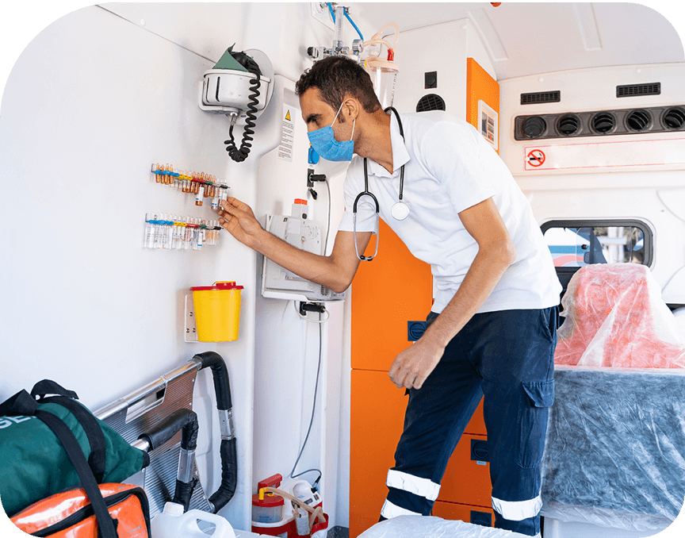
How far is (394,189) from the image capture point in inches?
85.7

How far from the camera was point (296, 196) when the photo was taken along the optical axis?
2895mm

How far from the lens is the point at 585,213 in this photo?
3.66 m

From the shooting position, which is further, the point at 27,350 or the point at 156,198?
the point at 156,198

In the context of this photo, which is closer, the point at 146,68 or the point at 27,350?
the point at 27,350

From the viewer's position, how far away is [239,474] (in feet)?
7.98

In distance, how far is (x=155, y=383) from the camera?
6.75 feet

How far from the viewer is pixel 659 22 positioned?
308cm

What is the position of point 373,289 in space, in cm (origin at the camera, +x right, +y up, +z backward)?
(15, -10, -278)

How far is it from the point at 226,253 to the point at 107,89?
803 mm

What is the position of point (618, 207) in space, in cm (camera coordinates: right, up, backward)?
(169, 38, -360)

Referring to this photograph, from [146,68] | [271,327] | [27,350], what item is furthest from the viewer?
[271,327]

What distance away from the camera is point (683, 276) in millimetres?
3514

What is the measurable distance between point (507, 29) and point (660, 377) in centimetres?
202

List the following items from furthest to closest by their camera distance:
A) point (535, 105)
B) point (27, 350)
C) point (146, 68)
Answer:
point (535, 105)
point (146, 68)
point (27, 350)

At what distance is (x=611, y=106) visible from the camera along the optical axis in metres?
3.58

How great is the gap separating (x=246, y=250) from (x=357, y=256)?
462 millimetres

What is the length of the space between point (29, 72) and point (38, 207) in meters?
0.37

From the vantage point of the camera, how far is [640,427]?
7.48ft

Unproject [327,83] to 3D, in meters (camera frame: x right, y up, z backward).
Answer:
(-0.05, 0.66, -2.10)

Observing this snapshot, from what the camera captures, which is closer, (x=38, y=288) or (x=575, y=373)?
(x=38, y=288)

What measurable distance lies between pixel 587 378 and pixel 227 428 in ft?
4.81

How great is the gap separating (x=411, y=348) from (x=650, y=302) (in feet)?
4.37
